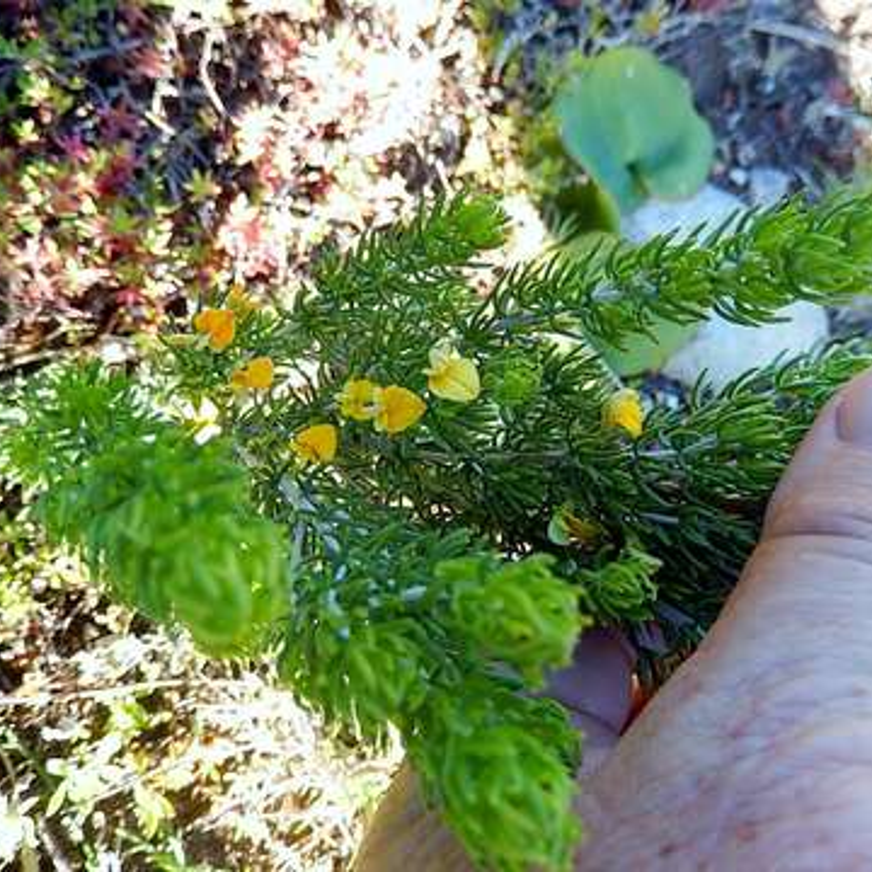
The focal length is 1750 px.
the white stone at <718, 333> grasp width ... 6 cm.
